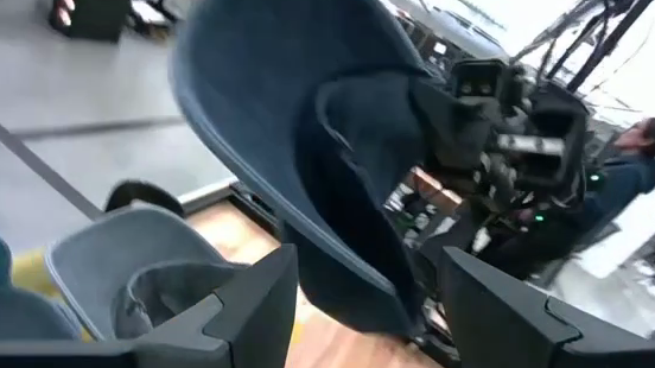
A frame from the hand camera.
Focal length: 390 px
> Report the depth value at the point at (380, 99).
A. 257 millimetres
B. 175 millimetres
A
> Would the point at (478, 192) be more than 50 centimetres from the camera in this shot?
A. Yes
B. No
B
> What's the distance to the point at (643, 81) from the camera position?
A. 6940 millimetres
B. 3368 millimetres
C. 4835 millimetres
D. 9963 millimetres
B
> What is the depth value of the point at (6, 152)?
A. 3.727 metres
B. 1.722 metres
B
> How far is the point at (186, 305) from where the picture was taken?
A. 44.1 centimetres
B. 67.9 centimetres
A
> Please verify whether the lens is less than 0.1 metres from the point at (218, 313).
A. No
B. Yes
B
